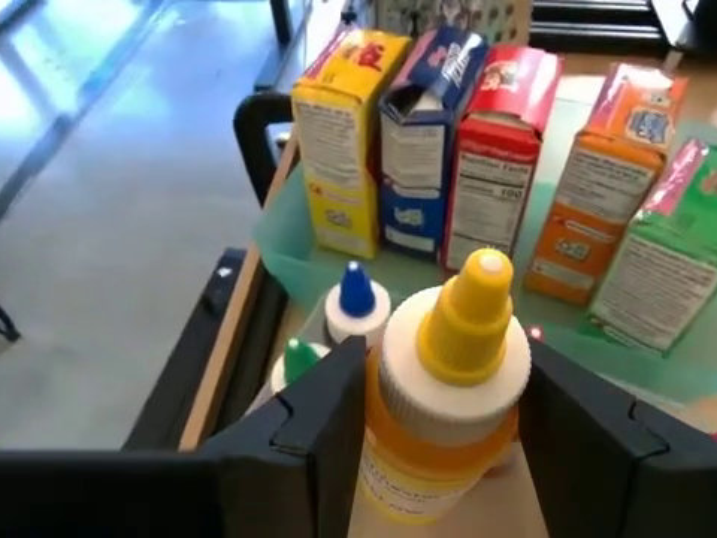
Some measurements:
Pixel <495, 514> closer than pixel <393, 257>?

yes

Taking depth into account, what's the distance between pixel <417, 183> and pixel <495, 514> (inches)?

6.9

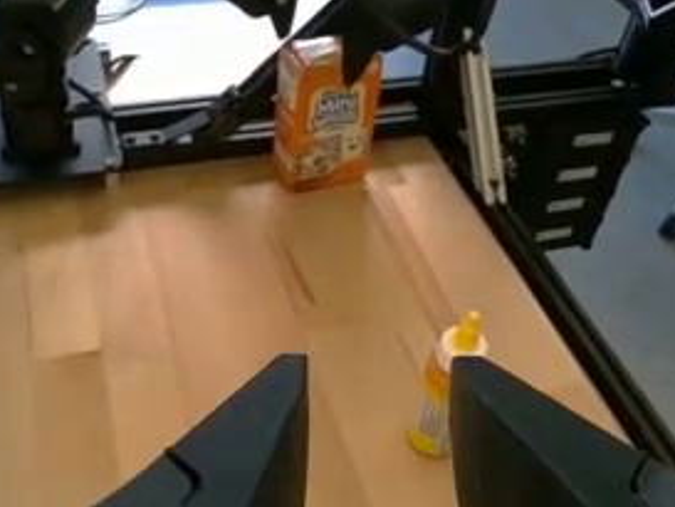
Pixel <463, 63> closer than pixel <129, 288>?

no

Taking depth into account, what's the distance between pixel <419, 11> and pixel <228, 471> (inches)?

18.7

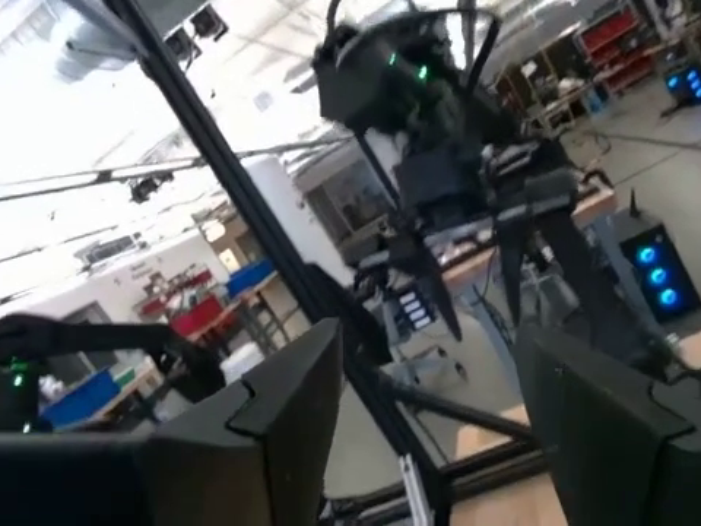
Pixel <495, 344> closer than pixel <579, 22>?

yes

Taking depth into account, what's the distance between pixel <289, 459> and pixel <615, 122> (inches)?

273.5

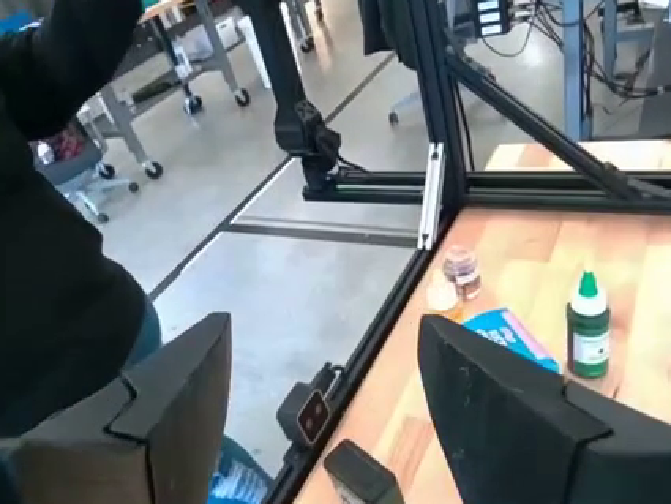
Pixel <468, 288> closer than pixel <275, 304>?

yes

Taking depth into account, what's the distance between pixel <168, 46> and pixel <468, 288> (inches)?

153.1

